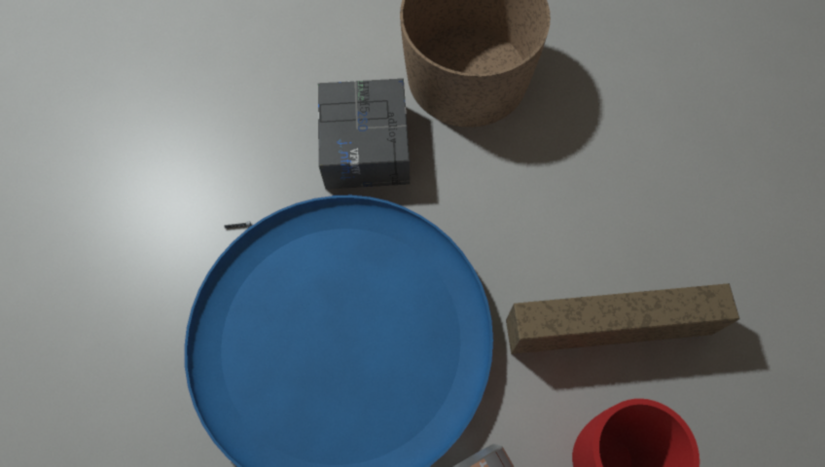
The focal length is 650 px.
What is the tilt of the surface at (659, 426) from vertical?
2°
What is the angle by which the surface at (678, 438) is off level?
90°
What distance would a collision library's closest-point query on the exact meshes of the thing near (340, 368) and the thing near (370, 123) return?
0.015 m
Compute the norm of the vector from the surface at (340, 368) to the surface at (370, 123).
0.190 m
